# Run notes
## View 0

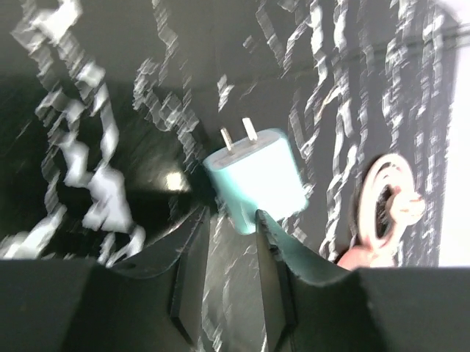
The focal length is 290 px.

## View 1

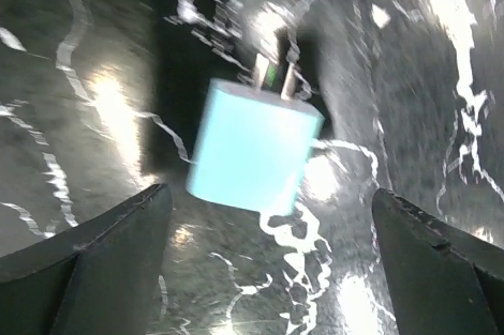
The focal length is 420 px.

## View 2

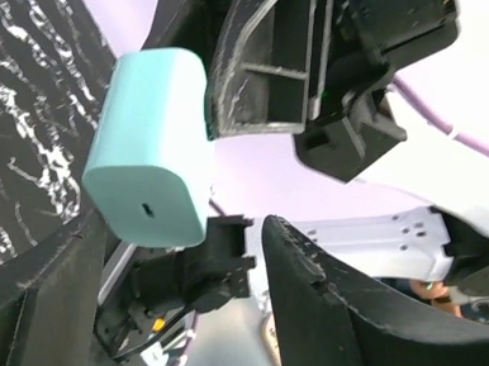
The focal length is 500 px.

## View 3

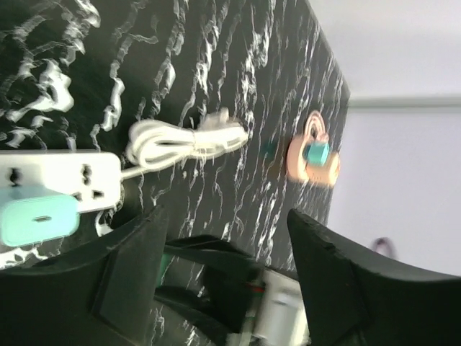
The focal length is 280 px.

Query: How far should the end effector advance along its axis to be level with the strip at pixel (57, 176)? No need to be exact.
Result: roughly 2 inches
